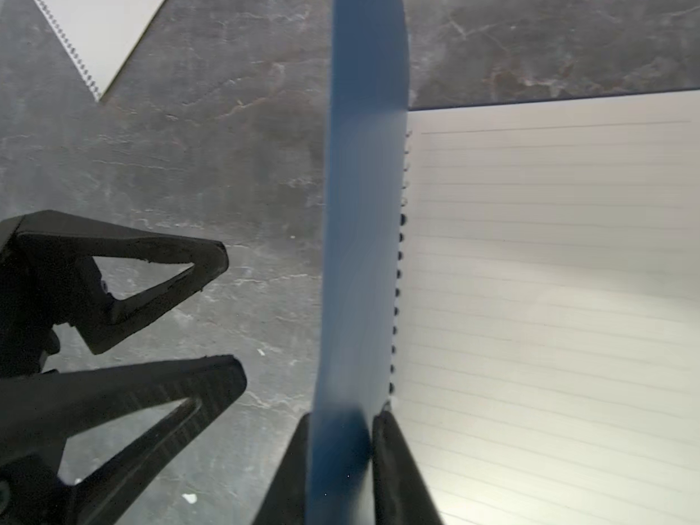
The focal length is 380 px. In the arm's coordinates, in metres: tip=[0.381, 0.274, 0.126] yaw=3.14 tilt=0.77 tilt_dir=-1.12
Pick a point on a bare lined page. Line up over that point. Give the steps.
Bare lined page: at (560, 288)
Going straight down, the gripper lands at: (434, 364)
Gap right in the picture ≈ 0.062 m
Gap up in the picture ≈ 0.037 m
Picture right, in the arm's axes = (cos(yaw), sin(yaw)) = (cos(3.14), sin(3.14)) = (-1.000, 0.002)
Picture up, in the arm's axes = (-sin(yaw), cos(yaw)) = (-0.002, -1.000)
Move = gap right × picture right + gap up × picture up = 0.062 × (-1.000, 0.002) + 0.037 × (-0.002, -1.000) = (-0.062, -0.037) m
New position = tip + move = (0.381, 0.274) + (-0.062, -0.037) = (0.319, 0.237) m
Distance to move = √((-0.062)² + (-0.037)²) = 0.072 m
Already lined up (within 0.02 m)? 0.072 ≥ 0.02, so no
